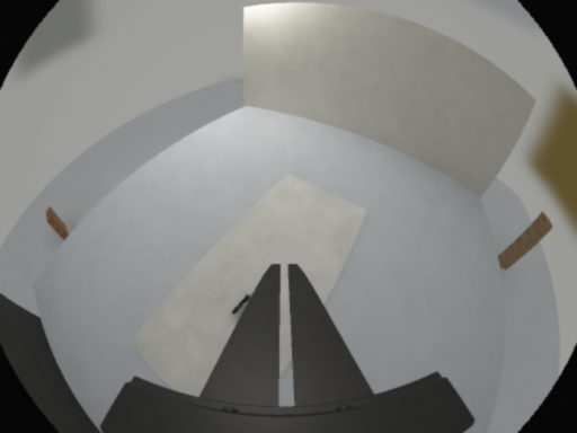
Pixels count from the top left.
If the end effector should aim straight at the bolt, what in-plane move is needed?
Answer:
left 6.2 cm, down 10.5 cm
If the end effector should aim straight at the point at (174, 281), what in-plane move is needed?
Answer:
left 19.1 cm, down 9.4 cm
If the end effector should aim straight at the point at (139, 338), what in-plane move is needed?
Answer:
left 23.7 cm, down 16.1 cm
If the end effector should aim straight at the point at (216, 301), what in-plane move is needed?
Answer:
left 10.6 cm, down 11.2 cm
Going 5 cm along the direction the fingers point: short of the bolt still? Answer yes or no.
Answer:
yes
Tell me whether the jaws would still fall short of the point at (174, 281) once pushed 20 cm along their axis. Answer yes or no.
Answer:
no
